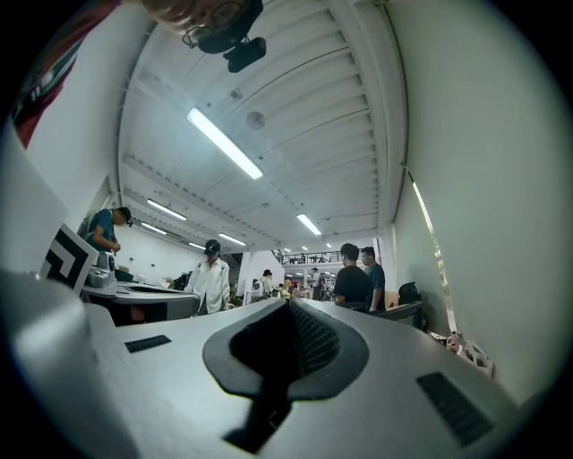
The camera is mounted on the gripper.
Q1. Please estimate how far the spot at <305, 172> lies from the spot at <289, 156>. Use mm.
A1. 438 mm

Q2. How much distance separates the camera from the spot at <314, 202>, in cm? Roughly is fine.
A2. 308 cm

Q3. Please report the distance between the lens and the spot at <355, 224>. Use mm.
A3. 3819 mm

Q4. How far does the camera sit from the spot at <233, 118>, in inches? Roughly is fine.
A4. 57 in

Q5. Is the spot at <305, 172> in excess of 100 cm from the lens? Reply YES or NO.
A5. YES

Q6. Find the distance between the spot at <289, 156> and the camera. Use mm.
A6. 2007 mm

